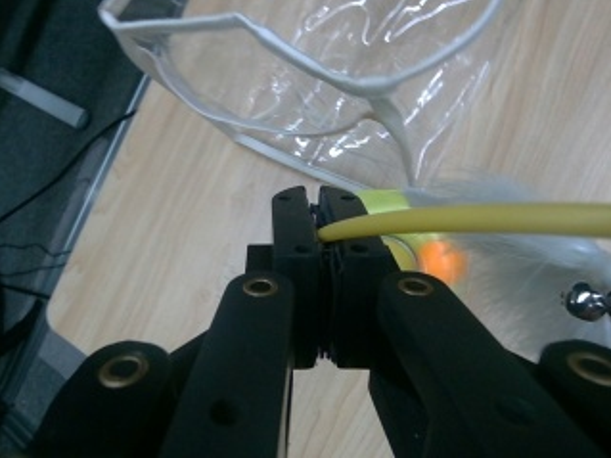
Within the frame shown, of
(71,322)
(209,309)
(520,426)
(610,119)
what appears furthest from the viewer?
(71,322)

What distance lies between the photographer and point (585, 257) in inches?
13.25

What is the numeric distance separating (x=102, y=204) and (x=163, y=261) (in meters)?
0.116

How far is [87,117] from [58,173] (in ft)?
0.712

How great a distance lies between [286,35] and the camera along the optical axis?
1.457 feet

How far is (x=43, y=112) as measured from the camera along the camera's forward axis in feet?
4.734

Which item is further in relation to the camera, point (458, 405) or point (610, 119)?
point (610, 119)

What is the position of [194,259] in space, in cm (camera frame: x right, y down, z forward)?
(-11.9, 3.3, 43.7)

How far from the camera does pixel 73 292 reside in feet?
1.574

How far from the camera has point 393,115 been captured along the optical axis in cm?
20.5

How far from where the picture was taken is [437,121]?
0.386 m

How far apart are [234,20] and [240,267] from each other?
0.827 ft

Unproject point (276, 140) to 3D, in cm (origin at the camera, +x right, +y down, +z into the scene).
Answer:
(-3.0, -9.1, 42.9)

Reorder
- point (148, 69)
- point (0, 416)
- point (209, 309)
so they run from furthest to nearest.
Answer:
point (0, 416) > point (209, 309) > point (148, 69)

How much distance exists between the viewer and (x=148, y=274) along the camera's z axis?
0.452 meters

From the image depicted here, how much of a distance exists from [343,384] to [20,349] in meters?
1.390

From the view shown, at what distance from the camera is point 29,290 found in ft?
4.419

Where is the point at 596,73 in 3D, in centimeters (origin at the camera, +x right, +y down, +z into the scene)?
(24.0, -12.9, 35.6)

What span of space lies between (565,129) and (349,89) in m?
0.255

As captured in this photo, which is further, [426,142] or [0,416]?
[0,416]

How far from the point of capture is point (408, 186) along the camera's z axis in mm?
381

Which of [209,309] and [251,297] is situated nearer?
[251,297]
